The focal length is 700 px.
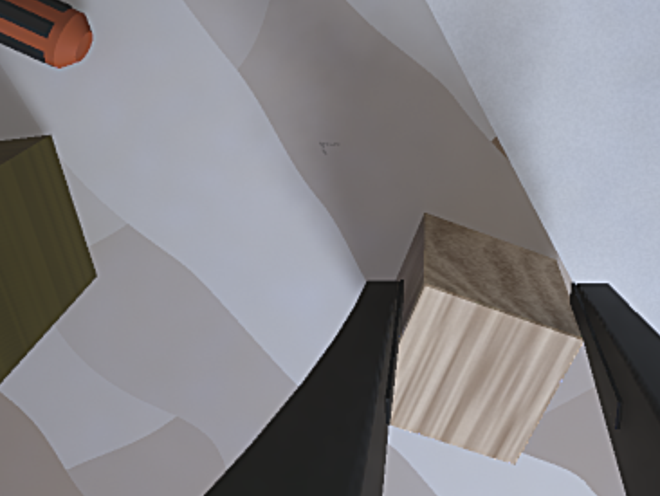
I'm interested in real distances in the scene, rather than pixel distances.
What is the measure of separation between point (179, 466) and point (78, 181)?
89 millimetres

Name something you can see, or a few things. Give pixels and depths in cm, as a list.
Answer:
- block (480, 339): 14.4 cm

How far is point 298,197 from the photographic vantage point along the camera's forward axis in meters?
0.173

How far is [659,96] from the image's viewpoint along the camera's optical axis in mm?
150

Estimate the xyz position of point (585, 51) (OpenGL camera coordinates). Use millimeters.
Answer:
(57, 44, -148)

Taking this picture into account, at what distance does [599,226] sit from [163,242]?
0.358 ft

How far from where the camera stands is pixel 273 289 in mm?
186

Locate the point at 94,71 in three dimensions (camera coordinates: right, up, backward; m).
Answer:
(-0.054, 0.041, -0.166)

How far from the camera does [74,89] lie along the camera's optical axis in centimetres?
16.8

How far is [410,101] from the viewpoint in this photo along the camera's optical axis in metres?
0.159

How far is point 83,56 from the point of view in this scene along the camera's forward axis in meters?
0.159

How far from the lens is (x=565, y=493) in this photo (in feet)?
0.672

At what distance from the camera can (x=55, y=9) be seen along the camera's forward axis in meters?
0.150
